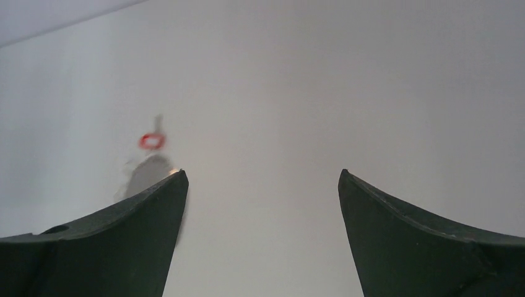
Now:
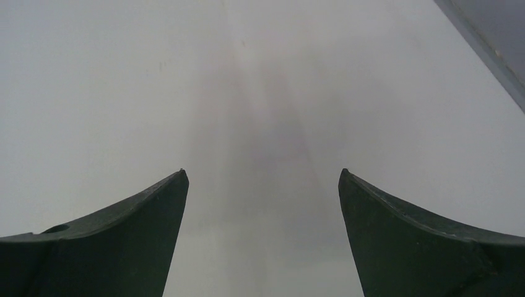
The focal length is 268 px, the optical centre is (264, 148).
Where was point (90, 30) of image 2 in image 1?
[270, 45]
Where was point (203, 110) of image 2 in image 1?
[369, 136]
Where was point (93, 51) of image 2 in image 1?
[275, 67]
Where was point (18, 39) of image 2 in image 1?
[217, 49]
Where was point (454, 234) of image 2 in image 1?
on the gripper
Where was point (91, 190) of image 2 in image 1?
[289, 184]
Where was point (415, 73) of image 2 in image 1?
out of view
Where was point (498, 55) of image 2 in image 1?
out of view
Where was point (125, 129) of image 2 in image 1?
[308, 142]
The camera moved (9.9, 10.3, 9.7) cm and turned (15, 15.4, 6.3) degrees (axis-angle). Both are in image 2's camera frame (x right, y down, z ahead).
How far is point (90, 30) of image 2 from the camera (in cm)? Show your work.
Match in image 1: (270, 45)
Lens distortion: small
Corrected for the turn = (270, 45) rotated by (-15, -15.4, -6.3) degrees = (191, 122)
Parallax in x = 191 - 90 = 101 px
Pixels from centre = 191 - 264 = -73 px
Depth = (focal length · move right - pixels from centre · move ahead) / parallax = (268 · 9.9 - (-73) · 9.7) / 101 = (2653.2 - (-708.1)) / 101 = 3361.3 / 101 = 33.3 cm
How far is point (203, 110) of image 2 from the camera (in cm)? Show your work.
Match in image 1: (369, 136)
Lens distortion: small
Corrected for the turn = (369, 136) rotated by (-15, -15.4, -6.3) degrees = (295, 199)
Parallax in x = 295 - 203 = 92 px
Pixels from centre = 295 - 264 = 31 px
Depth = (focal length · move right - pixels from centre · move ahead) / parallax = (268 · 9.9 - 31 · 9.7) / 92 = (2653.2 - 300.7) / 92 = 2352.5 / 92 = 25.6 cm
